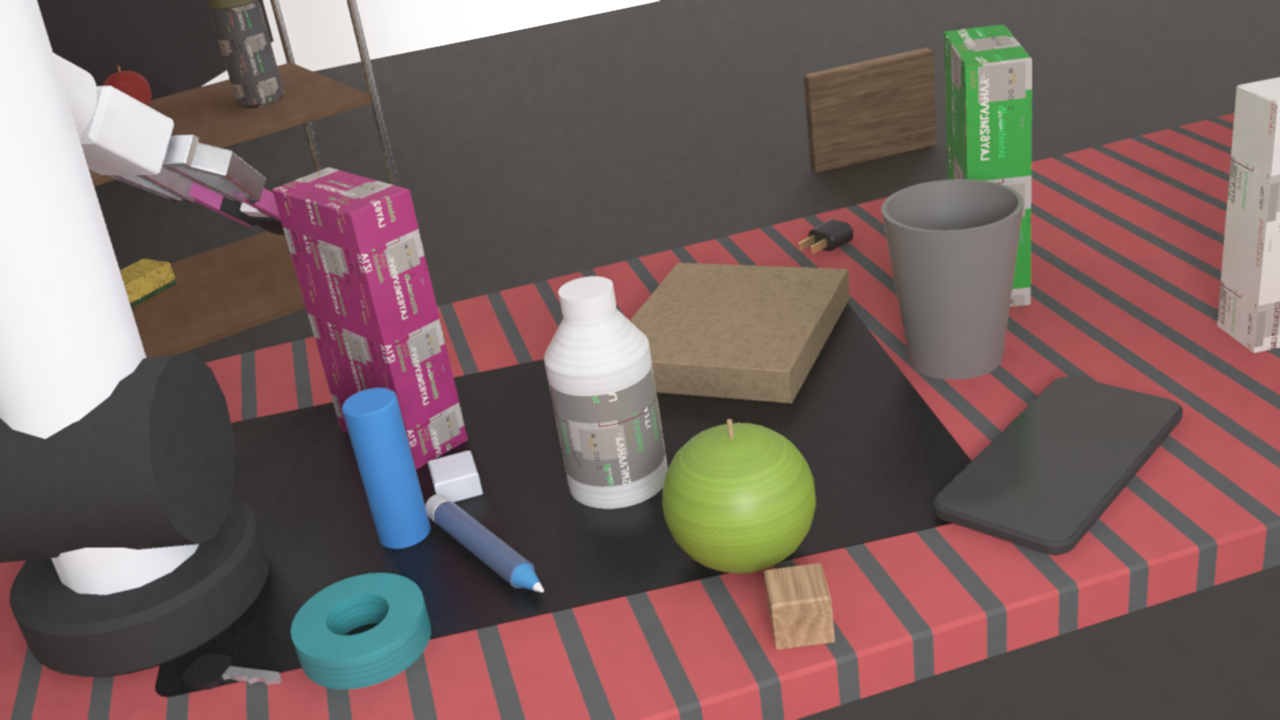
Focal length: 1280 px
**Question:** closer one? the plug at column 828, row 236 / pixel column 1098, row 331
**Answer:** Pixel column 1098, row 331.

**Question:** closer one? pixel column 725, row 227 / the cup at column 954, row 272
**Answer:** The cup at column 954, row 272.

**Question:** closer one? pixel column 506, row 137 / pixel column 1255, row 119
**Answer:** Pixel column 1255, row 119.

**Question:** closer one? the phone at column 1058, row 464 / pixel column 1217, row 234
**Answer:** The phone at column 1058, row 464.

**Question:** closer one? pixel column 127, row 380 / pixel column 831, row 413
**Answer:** Pixel column 127, row 380.

